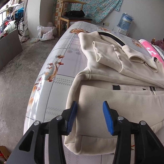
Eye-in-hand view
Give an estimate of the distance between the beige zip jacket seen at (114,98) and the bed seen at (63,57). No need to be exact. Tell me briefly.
Best guess: 0.15 metres.

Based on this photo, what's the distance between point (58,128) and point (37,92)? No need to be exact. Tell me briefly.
About 0.10 metres.

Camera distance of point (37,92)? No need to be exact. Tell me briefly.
0.13 metres from the camera.

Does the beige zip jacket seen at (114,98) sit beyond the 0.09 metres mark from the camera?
yes

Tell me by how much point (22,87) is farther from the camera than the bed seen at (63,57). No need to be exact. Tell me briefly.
Roughly 0.41 metres.

